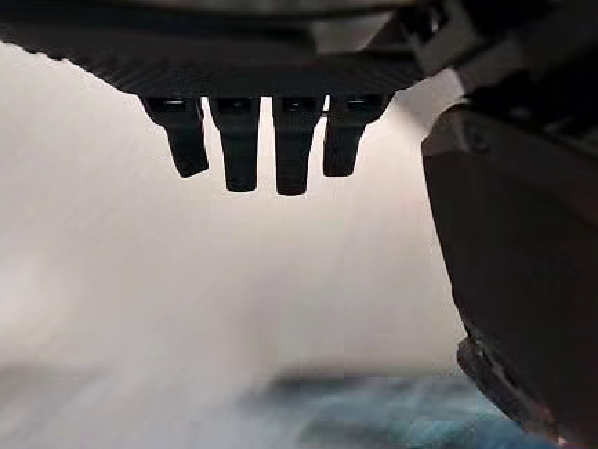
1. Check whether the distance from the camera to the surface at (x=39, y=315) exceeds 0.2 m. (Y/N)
Y
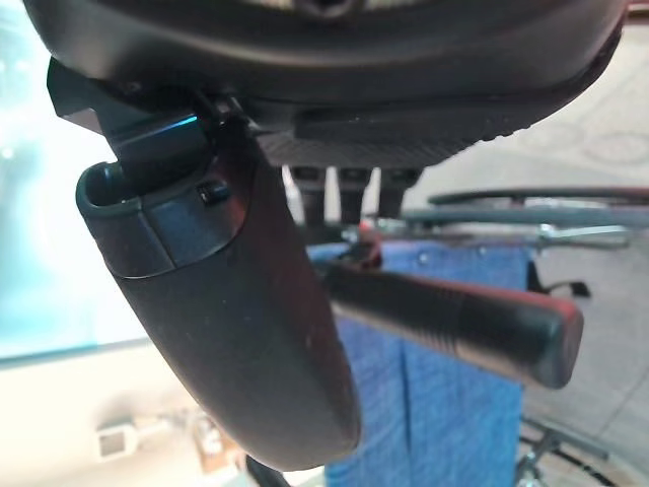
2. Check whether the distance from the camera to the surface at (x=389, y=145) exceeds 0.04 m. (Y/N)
Y
